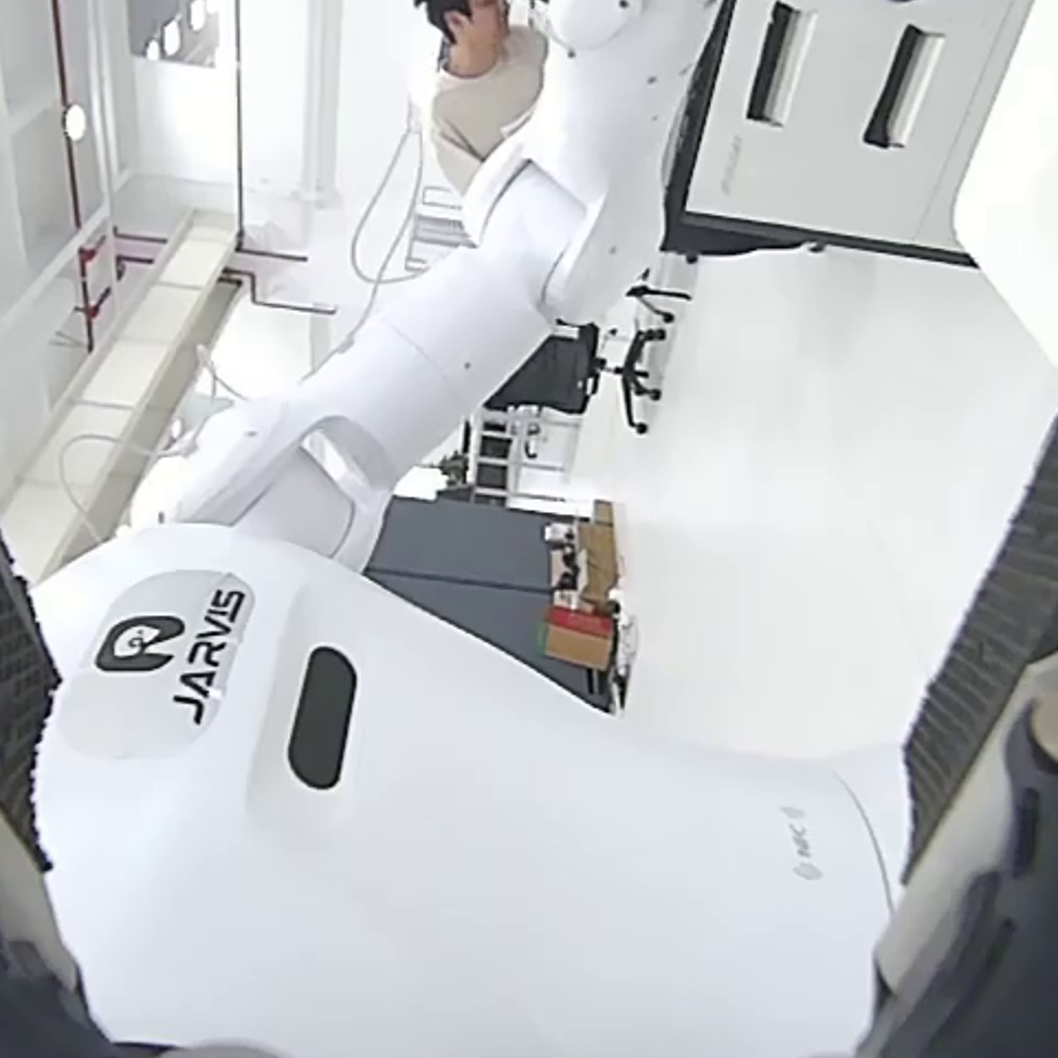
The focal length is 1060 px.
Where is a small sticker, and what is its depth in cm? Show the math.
Location: (152, 680)
Endpoints: (103, 755), (218, 575)
Size in pixels = √((218 − 103)² + (755 − 575)²) = 214 px
Real size ≈ 8.6 cm
Depth = focal length × real size / size in pixels = 1060 × 8.6 / 214 = 42.6 cm
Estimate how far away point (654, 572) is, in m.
4.787
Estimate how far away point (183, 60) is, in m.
6.443
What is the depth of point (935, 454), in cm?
265.7
